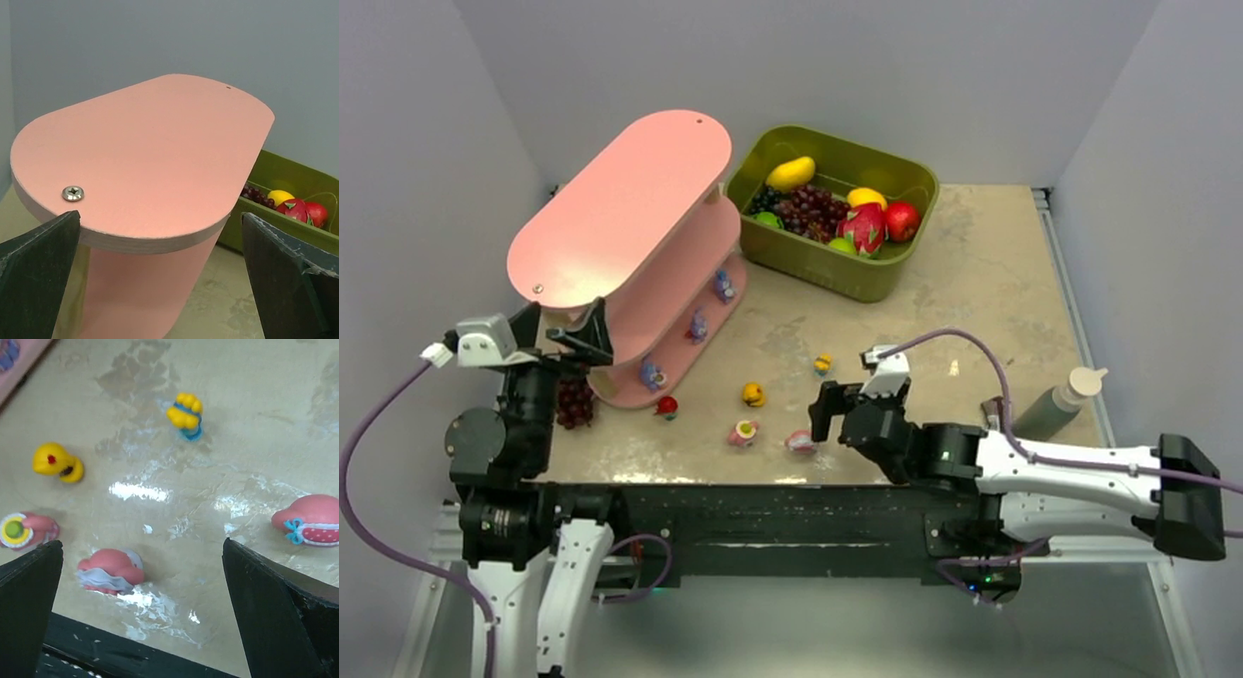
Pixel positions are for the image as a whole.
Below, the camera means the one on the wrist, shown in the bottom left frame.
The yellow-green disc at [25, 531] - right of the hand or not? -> no
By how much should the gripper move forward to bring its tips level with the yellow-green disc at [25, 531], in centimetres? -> about 7.1 cm
